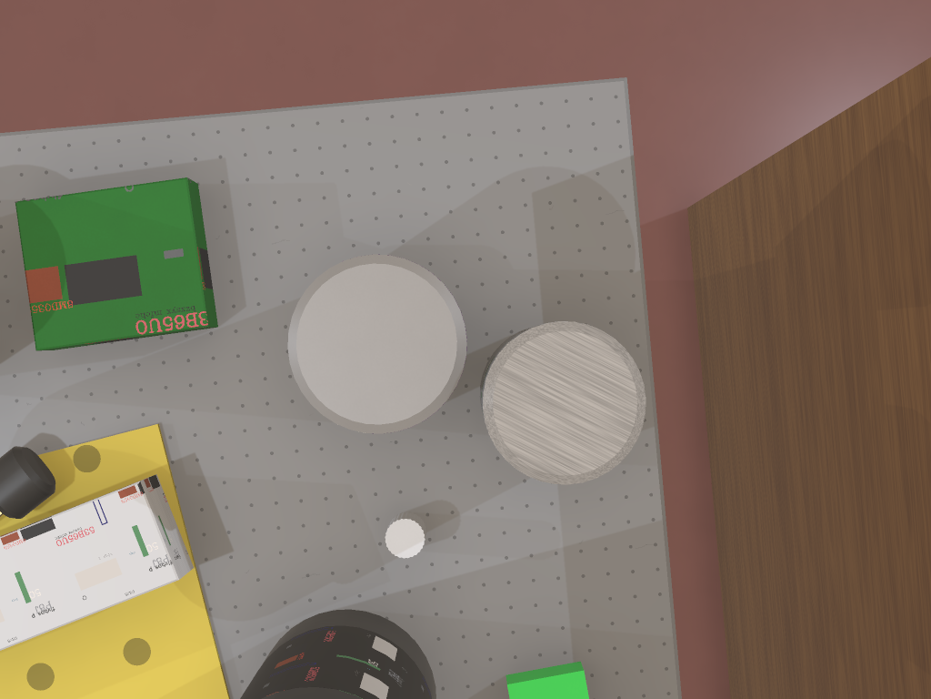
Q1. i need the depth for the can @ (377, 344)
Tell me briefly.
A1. The can @ (377, 344) appears at a camera distance of 57.1 centimeters.

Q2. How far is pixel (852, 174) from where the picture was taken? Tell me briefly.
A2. The z-distance from the camera to pixel (852, 174) is 92.6 centimeters.

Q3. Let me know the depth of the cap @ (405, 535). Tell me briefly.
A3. The depth of the cap @ (405, 535) is 65.6 centimeters.

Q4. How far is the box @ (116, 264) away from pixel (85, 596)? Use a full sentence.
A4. The vector from the box @ (116, 264) to pixel (85, 596) has a length of 15.4 centimeters.

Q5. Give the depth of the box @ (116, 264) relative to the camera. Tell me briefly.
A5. The camera depth at the box @ (116, 264) is 65.3 centimeters.

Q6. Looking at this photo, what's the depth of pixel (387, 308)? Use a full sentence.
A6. Seen from the camera, pixel (387, 308) lies at a depth of 57.1 centimeters.

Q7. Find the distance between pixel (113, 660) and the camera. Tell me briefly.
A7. Judging by eye, pixel (113, 660) is 67.9 centimeters from the camera.

